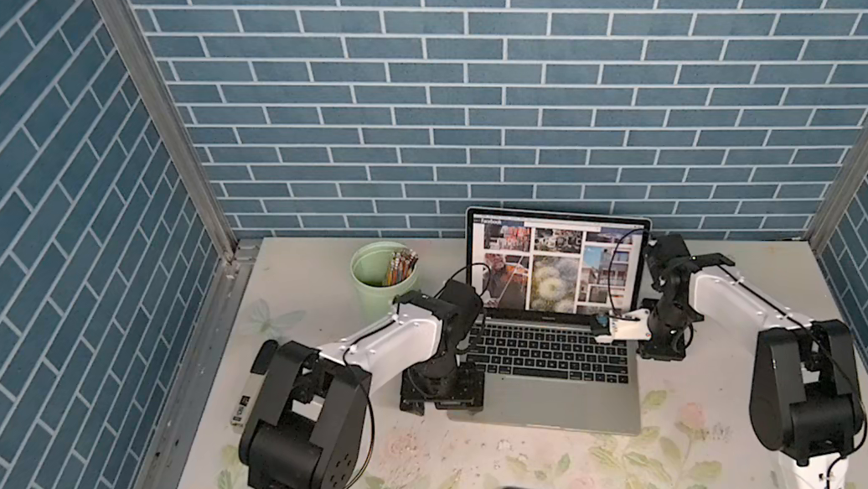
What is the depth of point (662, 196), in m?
1.18
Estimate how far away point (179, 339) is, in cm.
109.6
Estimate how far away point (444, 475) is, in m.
0.93
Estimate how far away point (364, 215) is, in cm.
121.8
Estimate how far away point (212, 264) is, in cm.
124.3
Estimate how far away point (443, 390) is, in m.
0.87
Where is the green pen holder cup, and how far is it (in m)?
(380, 272), 1.044 m
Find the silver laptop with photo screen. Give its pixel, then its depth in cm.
(541, 282), 106.4 cm
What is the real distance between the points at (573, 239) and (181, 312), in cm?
71.6
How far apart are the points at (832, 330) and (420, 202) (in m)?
0.78
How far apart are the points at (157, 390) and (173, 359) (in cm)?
7.6
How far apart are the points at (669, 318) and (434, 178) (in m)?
0.51
